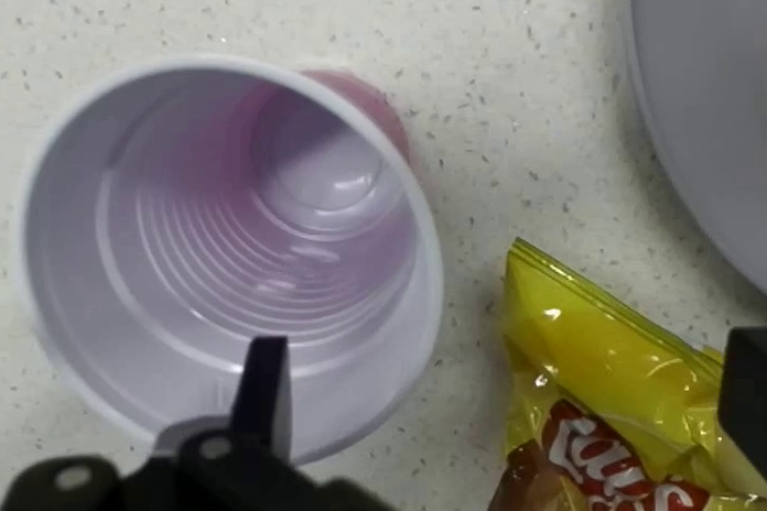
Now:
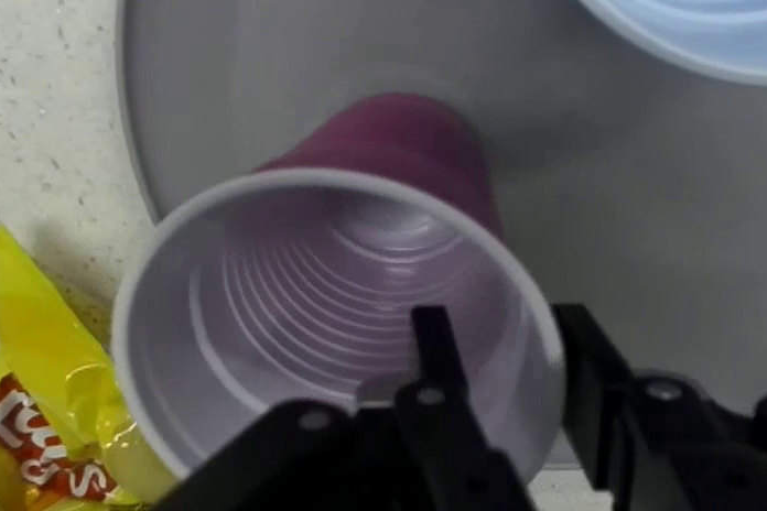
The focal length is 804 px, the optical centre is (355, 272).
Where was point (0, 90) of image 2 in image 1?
[469, 115]
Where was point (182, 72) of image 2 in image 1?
[682, 25]
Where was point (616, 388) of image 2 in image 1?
on the gripper
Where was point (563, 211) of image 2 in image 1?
out of view
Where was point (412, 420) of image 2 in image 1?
on the gripper
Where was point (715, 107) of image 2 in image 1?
out of view
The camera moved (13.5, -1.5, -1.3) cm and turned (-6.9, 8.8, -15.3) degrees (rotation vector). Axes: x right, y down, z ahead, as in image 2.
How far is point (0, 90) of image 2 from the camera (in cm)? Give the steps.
In image 1: (469, 115)
Lens distortion: small
Corrected for the turn = (469, 115) rotated by (6.9, -8.8, 15.3) degrees = (398, 36)
Shift in x = 398 - 0 = 398 px
Pixels from centre = 398 - 355 = 43 px
Depth = (focal length · move right - pixels from centre · move ahead) / shift = (804 · 13.5 - 43 · (-1.3)) / 398 = (10854 - (-55.9)) / 398 = 10909.9 / 398 = 27.4 cm
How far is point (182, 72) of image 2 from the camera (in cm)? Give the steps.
In image 1: (682, 25)
Lens distortion: small
Corrected for the turn = (682, 25) rotated by (6.9, -8.8, 15.3) degrees = (620, 12)
Shift in x = 620 - 182 = 438 px
Pixels from centre = 620 - 355 = 265 px
Depth = (focal length · move right - pixels from centre · move ahead) / shift = (804 · 13.5 - 265 · (-1.3)) / 438 = (10854 - (-344.5)) / 438 = 11198.5 / 438 = 25.6 cm
